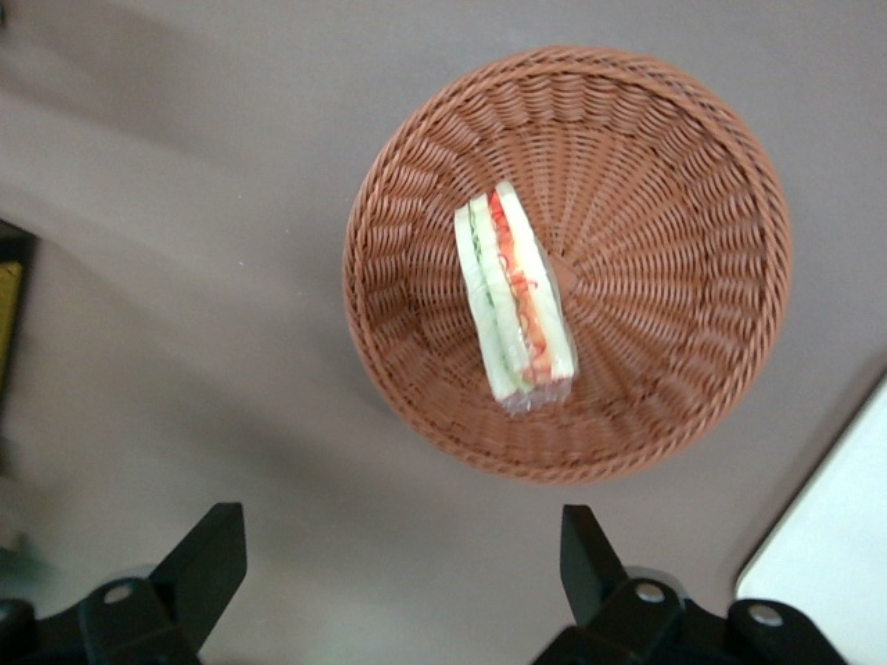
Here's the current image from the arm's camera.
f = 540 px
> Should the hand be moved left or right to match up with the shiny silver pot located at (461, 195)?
not in the image
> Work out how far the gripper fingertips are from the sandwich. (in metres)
0.19
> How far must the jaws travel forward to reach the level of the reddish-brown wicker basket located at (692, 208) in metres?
0.23
